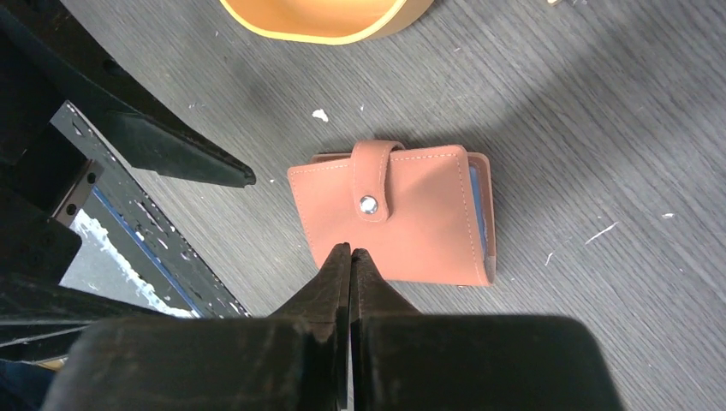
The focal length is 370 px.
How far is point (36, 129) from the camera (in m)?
0.156
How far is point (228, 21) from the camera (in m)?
0.214
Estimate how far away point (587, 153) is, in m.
0.157
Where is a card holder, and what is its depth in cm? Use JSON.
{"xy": [384, 196], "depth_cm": 18.5}
